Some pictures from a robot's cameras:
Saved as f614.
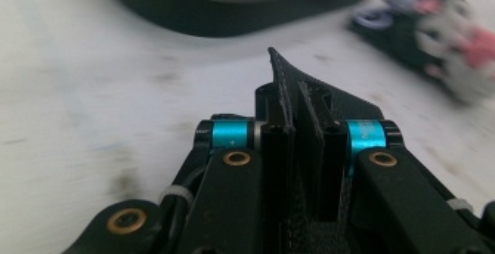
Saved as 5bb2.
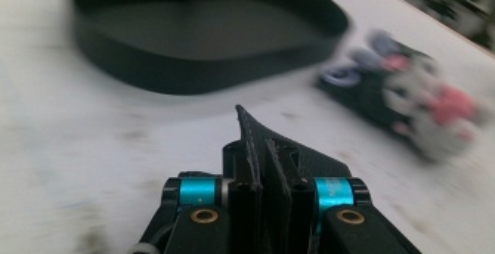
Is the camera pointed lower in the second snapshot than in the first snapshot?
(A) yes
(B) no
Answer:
(B) no
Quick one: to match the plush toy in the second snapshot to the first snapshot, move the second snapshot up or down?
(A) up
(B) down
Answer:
(A) up
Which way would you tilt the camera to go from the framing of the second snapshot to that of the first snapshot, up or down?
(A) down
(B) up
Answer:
(A) down
